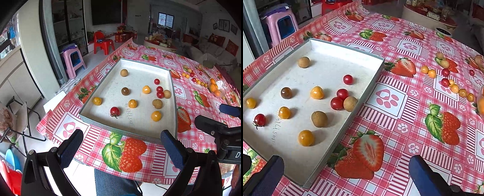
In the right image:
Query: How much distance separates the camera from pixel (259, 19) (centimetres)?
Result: About 89.7 centimetres.
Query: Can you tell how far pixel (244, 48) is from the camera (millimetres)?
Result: Somewhere near 915 millimetres.
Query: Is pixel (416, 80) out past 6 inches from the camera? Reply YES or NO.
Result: YES.
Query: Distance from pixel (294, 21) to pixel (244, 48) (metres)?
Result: I'd say 0.589 metres.
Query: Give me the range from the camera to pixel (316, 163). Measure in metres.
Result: The depth is 0.191 metres.
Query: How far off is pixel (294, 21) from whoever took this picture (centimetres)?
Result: Approximately 127.6 centimetres.
